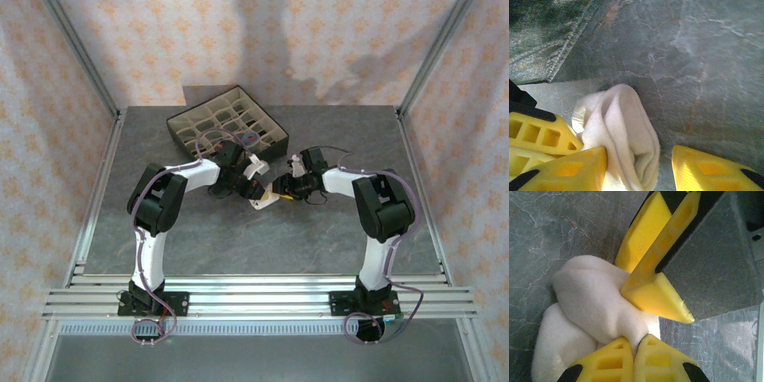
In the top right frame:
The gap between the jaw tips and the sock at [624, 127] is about 1.8 cm.
